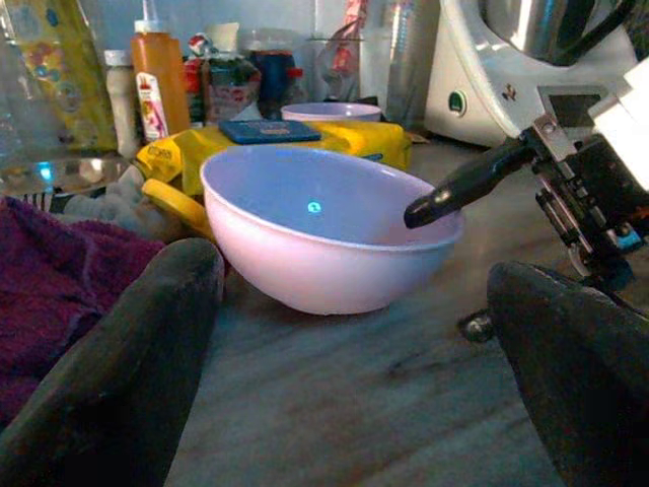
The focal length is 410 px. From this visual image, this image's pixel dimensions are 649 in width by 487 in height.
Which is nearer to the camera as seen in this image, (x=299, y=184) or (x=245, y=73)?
(x=299, y=184)

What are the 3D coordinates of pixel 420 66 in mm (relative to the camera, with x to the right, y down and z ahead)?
(163, -316, 711)

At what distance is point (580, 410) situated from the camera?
0.07m

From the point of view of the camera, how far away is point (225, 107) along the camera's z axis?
1.723 feet

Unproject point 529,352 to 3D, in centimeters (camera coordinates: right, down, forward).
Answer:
(4.1, 2.2, 8.3)

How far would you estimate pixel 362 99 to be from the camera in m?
0.64

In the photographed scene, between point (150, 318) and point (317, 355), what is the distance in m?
0.14

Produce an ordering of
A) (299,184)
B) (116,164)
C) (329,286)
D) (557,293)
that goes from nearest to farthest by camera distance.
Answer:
1. (557,293)
2. (329,286)
3. (299,184)
4. (116,164)

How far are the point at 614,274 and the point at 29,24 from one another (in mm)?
629

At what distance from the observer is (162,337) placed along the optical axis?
0.07m

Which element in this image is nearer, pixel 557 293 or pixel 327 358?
pixel 557 293

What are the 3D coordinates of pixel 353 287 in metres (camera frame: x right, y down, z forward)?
(0.011, 0.019, 0.181)

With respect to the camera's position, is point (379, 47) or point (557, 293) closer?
point (557, 293)

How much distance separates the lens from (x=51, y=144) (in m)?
0.53

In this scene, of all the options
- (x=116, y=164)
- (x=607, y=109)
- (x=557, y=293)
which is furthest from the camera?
(x=116, y=164)

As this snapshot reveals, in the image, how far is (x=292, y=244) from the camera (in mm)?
169

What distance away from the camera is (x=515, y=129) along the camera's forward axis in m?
0.52

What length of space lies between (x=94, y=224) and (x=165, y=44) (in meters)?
0.27

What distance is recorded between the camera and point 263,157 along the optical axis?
0.26 m

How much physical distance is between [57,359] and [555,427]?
0.18 metres

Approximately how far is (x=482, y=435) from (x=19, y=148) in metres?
0.60

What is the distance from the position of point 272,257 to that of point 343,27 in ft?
1.89

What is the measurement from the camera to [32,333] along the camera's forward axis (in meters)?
0.17
